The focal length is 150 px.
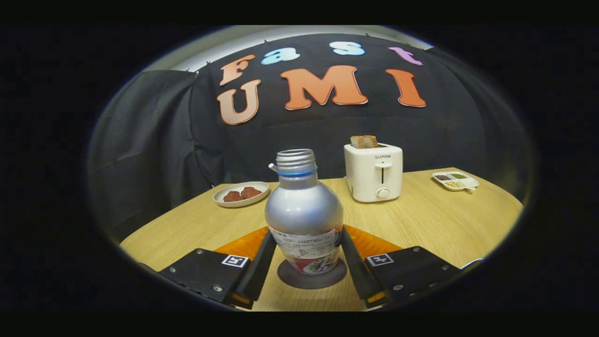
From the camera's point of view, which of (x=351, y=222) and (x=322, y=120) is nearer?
(x=351, y=222)

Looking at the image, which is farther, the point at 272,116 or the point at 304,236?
the point at 272,116

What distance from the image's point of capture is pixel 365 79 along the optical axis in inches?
20.47

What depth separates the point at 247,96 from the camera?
27.61 inches

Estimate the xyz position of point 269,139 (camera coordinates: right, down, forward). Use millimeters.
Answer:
(-170, -210, 760)

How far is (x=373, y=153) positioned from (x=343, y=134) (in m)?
0.369

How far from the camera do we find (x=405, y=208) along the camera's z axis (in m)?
0.293

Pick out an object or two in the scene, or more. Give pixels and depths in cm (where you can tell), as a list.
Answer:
- white toaster (374, 173): 32.1 cm
- small divided dish (455, 181)
- dark round coaster (286, 276)
- wooden table (421, 225): 21.7 cm
- white plate (240, 193)
- silver metal bottle (304, 210): 10.5 cm

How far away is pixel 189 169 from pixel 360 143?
1046mm

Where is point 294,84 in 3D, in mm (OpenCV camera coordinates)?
(-42, -497, 621)

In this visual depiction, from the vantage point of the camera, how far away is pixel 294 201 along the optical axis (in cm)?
10.9

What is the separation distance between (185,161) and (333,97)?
100.1 cm

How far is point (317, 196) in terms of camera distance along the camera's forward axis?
111mm

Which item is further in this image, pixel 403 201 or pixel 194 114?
pixel 194 114

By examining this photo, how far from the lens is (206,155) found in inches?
34.59

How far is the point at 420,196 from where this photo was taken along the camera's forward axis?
1.040 ft

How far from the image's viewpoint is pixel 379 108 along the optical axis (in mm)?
551

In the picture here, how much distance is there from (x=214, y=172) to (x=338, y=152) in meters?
0.782
